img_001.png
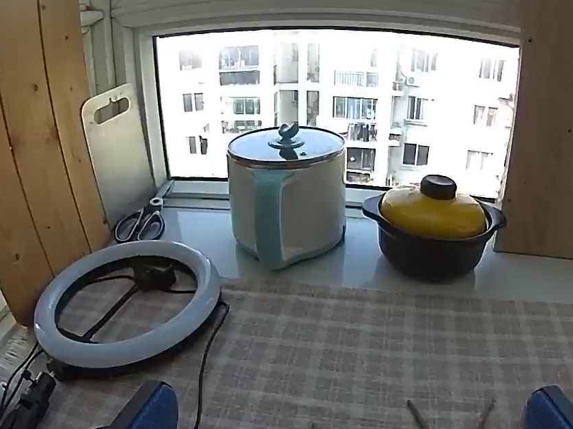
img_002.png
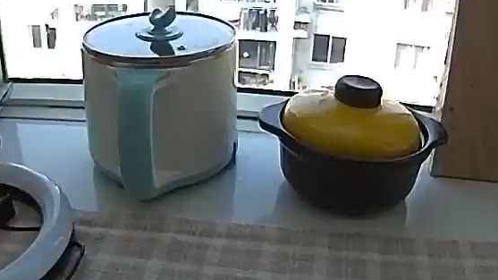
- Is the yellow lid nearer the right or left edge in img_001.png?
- right
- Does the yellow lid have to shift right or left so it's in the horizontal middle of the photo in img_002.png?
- left
